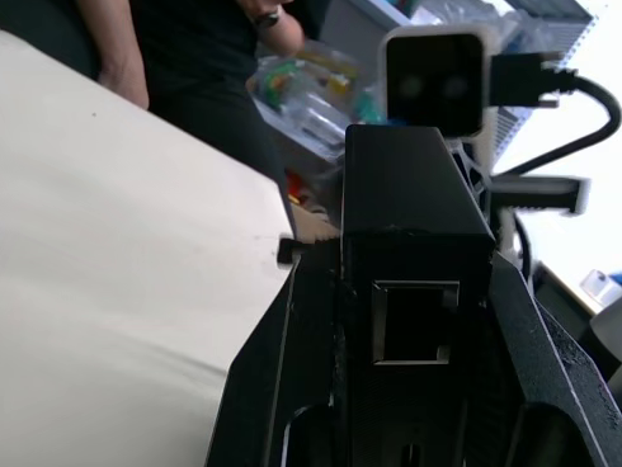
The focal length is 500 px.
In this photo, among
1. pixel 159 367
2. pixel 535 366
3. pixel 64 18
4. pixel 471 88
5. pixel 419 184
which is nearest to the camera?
pixel 535 366

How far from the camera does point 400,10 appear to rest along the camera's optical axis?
1.576m

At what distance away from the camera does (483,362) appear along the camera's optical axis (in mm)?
74

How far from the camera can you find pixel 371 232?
71 millimetres

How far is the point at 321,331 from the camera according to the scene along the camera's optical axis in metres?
0.068

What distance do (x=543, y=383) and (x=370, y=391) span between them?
0.027 m

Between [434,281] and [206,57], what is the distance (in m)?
0.965

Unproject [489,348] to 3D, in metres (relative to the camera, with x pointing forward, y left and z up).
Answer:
(0.071, -0.026, -0.016)

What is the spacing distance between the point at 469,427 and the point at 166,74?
963 mm

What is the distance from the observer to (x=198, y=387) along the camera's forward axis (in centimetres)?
29.0

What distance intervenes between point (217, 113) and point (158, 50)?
16.8cm

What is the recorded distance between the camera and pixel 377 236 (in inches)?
2.80

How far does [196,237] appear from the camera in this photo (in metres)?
0.445

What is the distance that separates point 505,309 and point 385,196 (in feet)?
0.086

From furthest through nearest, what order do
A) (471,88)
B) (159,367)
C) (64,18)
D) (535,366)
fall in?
(64,18), (159,367), (471,88), (535,366)

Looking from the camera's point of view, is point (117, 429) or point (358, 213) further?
point (117, 429)

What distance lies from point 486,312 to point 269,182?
741 millimetres

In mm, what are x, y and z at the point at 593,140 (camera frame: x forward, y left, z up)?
(221, -131, 43)

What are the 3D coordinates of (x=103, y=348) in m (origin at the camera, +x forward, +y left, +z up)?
(0.272, 0.109, -0.060)

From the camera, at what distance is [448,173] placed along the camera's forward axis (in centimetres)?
9.4

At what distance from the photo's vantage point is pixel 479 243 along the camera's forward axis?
0.071 metres

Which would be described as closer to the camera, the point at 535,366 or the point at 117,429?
the point at 535,366

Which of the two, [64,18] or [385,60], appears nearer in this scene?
[385,60]
